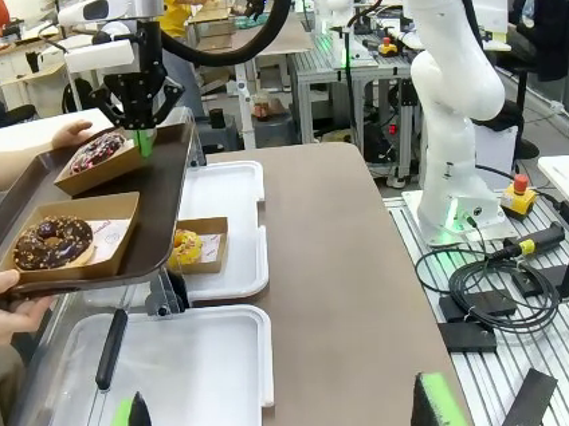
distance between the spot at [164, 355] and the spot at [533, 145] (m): 3.272
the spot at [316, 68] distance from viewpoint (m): 2.616
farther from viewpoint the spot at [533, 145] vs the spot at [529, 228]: spot at [533, 145]
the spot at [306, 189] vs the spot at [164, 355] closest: spot at [164, 355]
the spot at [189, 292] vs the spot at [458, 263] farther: spot at [458, 263]
